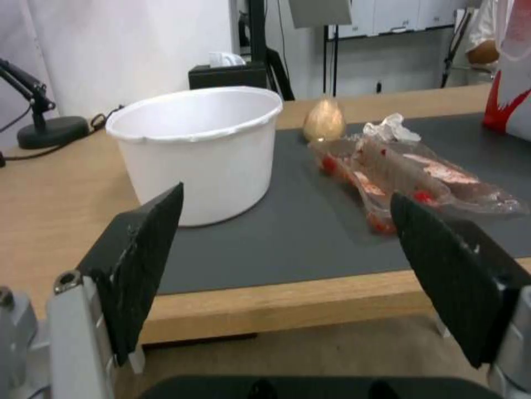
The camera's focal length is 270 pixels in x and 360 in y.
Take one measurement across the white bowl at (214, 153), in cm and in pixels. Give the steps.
Real size ~ 17.7 cm
Edges: (127, 170), (274, 143)
Apparent size = sqrt((274 - 127)**2 + (170 - 143)**2) = 149 px
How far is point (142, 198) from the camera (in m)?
0.331
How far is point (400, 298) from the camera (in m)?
0.239
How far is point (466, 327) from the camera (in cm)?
8.5
